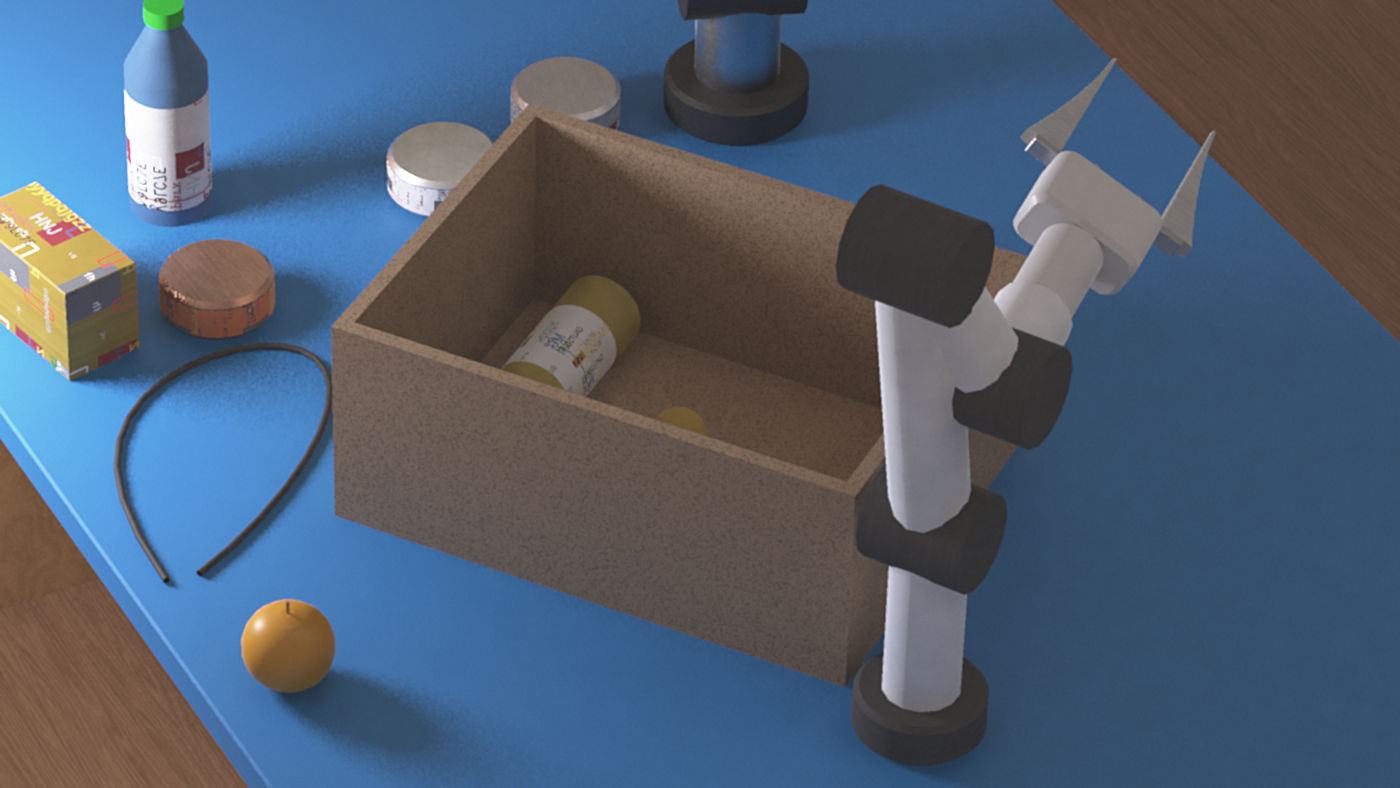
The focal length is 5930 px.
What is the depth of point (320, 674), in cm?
404.8
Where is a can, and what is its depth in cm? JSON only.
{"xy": [569, 90], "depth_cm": 457.2}
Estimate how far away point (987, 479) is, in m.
4.25
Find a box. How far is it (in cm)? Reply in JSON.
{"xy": [64, 285], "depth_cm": 428.9}
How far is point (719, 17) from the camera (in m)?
4.53
